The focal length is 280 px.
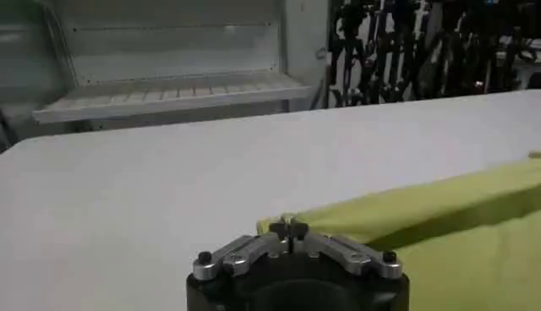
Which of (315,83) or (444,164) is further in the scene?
(315,83)

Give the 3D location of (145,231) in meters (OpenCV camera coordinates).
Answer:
(-0.121, 0.069, 0.267)

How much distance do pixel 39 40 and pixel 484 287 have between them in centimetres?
132.7

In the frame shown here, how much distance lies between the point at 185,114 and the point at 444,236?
119.0 centimetres

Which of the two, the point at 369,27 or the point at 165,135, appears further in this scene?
the point at 369,27

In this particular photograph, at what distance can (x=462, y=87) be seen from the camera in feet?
4.207

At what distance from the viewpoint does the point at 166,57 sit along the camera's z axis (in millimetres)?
1188

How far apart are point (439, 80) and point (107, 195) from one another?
148.4 cm

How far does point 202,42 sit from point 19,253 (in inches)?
44.21

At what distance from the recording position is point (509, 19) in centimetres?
130.7

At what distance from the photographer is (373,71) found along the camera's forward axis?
126.4cm

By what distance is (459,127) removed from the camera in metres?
0.497

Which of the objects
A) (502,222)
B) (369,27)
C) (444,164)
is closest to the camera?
(502,222)

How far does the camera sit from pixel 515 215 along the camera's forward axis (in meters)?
0.275

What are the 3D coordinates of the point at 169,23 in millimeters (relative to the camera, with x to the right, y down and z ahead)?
(-419, -558, 1139)

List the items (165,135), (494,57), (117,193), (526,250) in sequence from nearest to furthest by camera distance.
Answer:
(526,250) → (117,193) → (165,135) → (494,57)

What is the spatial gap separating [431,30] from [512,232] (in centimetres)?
146.1

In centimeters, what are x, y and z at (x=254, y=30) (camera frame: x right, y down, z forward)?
(-7.7, -57.2, 123.3)

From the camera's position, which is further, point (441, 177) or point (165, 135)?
point (165, 135)

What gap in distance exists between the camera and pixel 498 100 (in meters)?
0.643

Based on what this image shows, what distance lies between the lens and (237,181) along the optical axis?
34.6 cm

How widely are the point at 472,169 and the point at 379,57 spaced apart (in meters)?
0.988

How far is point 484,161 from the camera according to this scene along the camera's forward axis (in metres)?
0.378
